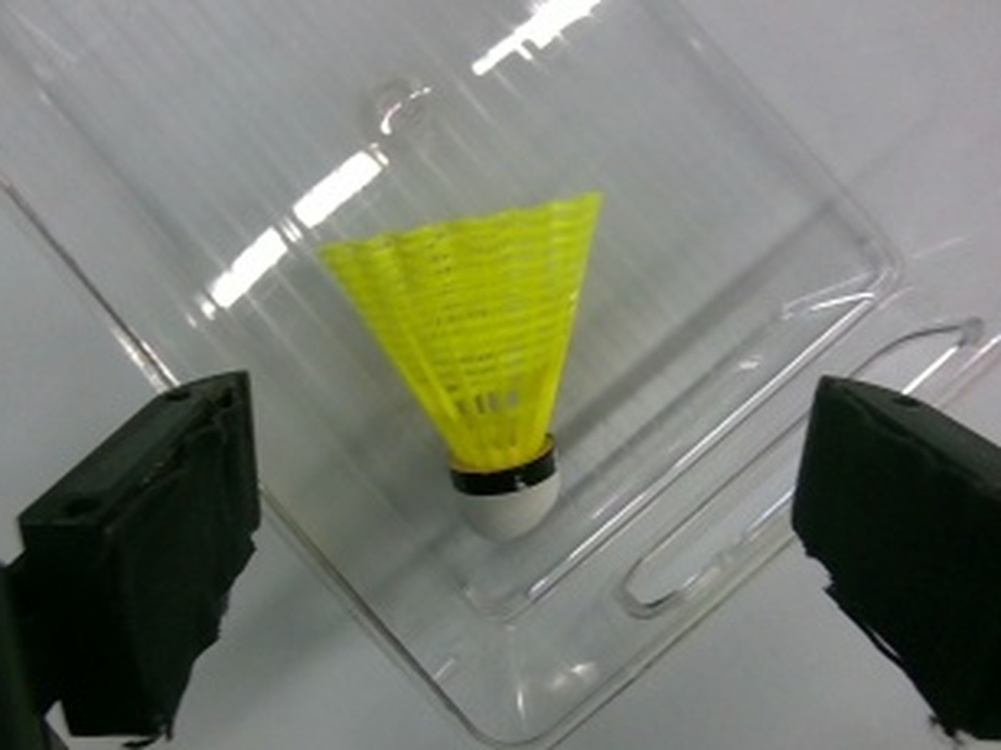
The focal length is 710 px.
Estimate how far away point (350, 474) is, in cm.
19.4
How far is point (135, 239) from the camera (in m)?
0.196
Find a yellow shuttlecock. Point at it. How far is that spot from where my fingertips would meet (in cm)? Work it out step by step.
Where the fingertips would meet: pixel (527, 432), depth: about 11.2 cm
Yellow shuttlecock: pixel (461, 285), depth: about 15.4 cm
Ahead = object depth - fingertip depth = 15.4 - 11.2 = 4.2 cm
Right of the fingertips: about -1.0 cm
Down from the fingertips: about -2.9 cm
Distance = sqrt(ahead^2 + right^2 + down^2) = sqrt(4.2^2 + (-1.0)^2 + (-2.9)^2) = 5.2 cm
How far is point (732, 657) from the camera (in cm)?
19.3
